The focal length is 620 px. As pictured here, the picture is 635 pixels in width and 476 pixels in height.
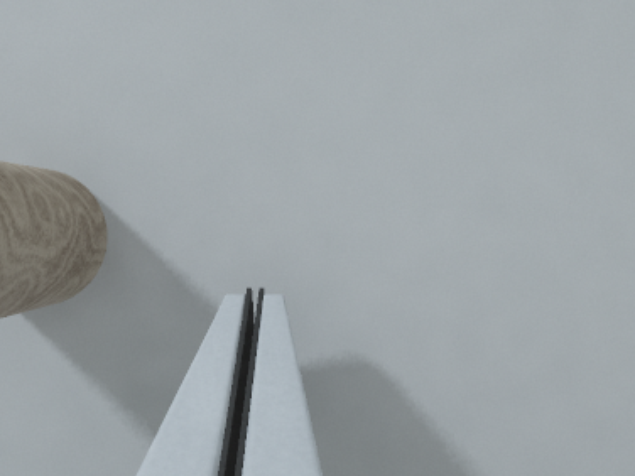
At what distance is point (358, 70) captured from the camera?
4.14 inches

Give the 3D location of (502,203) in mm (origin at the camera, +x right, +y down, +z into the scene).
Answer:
(31, -6, 104)

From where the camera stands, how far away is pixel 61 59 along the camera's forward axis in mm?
109

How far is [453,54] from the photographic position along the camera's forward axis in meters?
0.104

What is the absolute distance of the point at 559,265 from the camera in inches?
4.08

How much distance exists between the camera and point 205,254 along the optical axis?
0.108 m

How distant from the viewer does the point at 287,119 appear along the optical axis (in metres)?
0.106

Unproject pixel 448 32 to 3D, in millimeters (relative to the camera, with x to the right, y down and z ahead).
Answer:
(22, -35, 104)

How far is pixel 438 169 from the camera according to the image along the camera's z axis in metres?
0.105

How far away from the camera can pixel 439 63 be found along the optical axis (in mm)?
104

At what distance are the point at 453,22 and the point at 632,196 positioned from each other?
42 millimetres

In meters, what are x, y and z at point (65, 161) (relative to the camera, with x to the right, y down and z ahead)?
(-0.043, -0.013, 0.109)

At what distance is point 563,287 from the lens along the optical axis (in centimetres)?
10.4
